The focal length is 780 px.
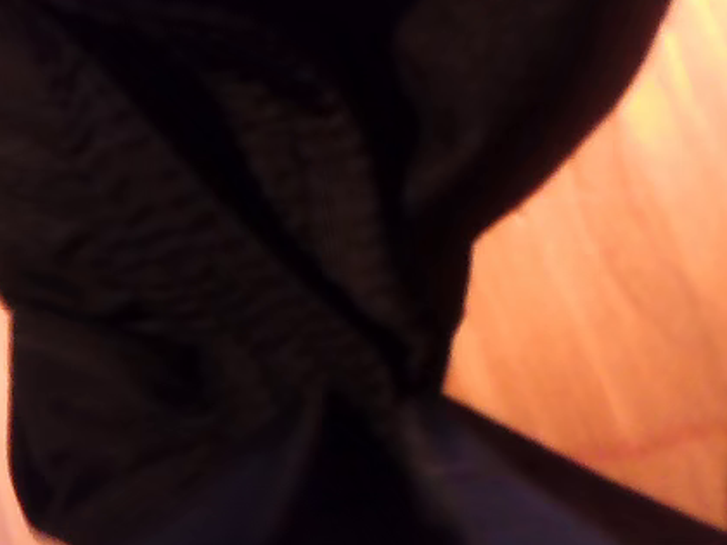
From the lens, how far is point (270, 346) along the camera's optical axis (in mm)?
135

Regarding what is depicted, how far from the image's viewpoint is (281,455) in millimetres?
104

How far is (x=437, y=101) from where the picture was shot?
11.7cm

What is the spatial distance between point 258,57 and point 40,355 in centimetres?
8.3

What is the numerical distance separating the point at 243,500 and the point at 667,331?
0.062 meters

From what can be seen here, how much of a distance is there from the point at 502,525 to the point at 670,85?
0.061 meters

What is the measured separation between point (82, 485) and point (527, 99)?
114 mm

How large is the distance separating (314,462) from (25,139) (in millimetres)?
93

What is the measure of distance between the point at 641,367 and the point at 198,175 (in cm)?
7.9

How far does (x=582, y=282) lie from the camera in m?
0.118

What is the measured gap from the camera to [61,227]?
15.9cm

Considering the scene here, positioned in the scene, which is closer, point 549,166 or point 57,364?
point 549,166

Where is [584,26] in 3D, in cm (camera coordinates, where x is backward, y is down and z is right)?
(-10.8, -3.4, 3.0)

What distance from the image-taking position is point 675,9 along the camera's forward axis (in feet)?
0.337

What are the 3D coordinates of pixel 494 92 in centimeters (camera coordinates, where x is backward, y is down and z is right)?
(-11.3, -2.6, 1.9)

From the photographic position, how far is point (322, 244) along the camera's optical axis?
0.418 feet

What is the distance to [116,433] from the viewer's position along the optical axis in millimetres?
155

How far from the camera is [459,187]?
0.391ft

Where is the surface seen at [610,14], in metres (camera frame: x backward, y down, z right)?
(-0.107, -0.035, 0.034)
